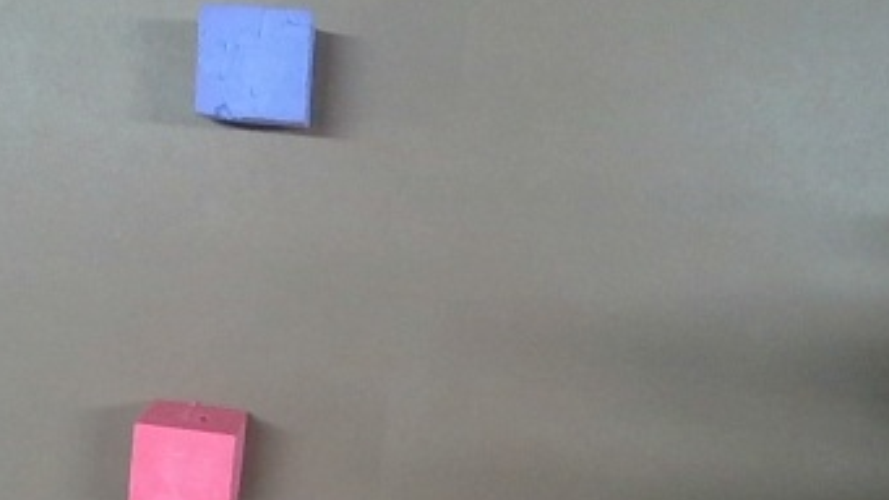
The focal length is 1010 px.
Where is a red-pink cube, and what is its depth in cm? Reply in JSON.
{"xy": [186, 446], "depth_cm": 58.4}
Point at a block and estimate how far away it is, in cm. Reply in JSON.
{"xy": [256, 50], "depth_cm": 54.5}
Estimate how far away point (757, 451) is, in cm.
64.0
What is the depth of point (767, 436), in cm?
63.8
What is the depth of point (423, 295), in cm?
62.6
